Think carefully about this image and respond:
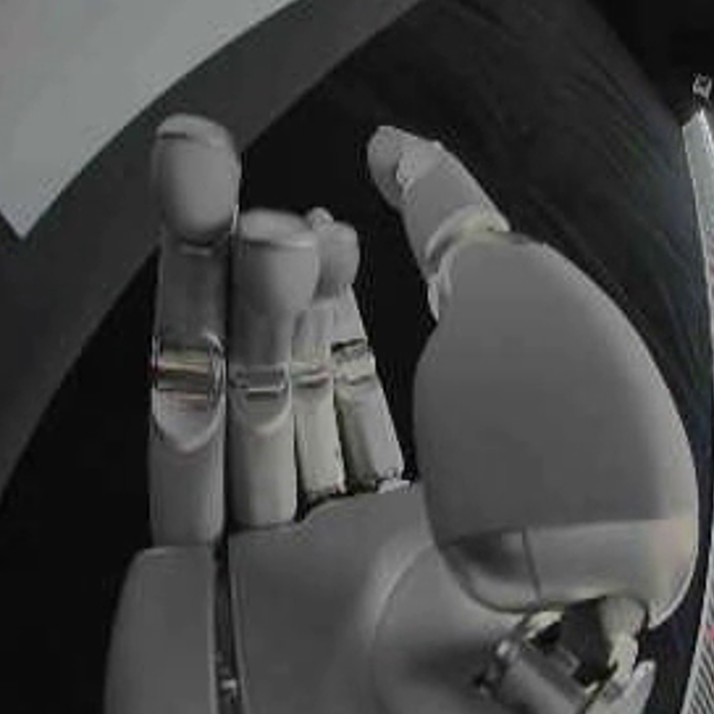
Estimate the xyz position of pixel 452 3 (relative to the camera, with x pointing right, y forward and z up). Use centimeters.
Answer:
(37.6, 112.7, 118.4)

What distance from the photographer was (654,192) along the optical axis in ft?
3.987

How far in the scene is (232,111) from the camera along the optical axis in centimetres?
26.6

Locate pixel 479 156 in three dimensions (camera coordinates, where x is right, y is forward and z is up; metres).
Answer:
(0.364, 0.941, 0.482)

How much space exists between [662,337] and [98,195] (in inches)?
58.91

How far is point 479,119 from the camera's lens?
984mm

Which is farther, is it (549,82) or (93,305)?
(549,82)

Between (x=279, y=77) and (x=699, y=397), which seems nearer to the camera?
(x=279, y=77)

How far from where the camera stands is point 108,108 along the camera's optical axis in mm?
142

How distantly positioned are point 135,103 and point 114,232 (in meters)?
0.093

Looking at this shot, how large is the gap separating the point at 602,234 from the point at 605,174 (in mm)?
309

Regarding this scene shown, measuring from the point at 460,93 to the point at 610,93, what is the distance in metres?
1.163

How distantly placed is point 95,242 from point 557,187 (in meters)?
1.235

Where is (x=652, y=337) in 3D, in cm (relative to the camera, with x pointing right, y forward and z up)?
(102.0, 95.4, 1.5)

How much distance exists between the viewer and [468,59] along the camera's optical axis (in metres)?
1.053

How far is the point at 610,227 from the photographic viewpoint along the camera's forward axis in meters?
1.032

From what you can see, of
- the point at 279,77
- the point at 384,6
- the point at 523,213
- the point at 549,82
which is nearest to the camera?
the point at 279,77

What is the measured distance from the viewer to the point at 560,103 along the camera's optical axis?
3.789ft

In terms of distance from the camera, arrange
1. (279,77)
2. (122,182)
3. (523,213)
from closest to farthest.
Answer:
(122,182) < (279,77) < (523,213)

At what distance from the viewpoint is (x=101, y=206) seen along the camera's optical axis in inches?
7.58

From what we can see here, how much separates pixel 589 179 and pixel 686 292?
25.70 inches

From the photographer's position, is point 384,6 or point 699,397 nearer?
point 384,6

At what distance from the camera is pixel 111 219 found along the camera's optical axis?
0.211m
